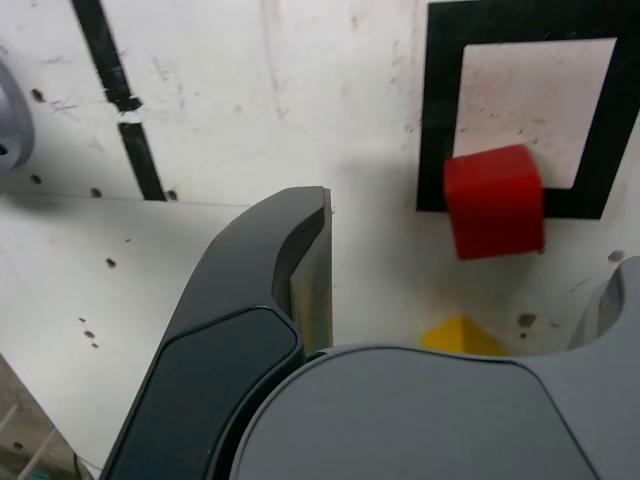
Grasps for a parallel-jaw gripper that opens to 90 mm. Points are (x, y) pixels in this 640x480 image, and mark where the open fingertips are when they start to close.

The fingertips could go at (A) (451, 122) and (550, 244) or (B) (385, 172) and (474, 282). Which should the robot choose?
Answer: A

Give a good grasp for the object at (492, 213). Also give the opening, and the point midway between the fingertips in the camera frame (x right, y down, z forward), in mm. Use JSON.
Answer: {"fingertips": [[428, 204], [558, 181]], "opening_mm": 62, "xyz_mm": [89, -24, 200]}

